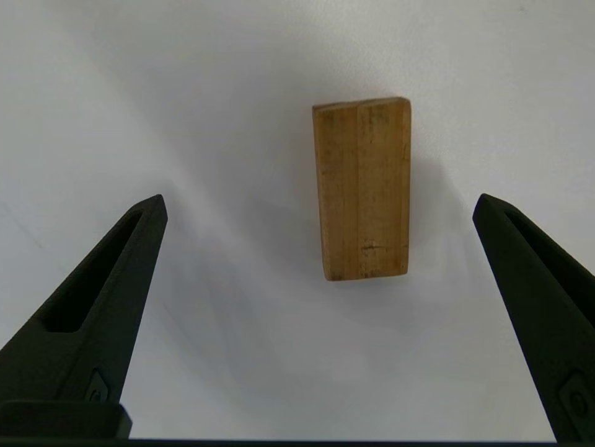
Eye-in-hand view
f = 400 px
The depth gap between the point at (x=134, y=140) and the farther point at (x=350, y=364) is 4.5 centimeters.
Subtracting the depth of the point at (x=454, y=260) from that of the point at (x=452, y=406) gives 3.0 centimeters.
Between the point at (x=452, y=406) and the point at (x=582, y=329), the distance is 15.9 centimeters.
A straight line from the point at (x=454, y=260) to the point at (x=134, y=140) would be 14.9 centimeters long.
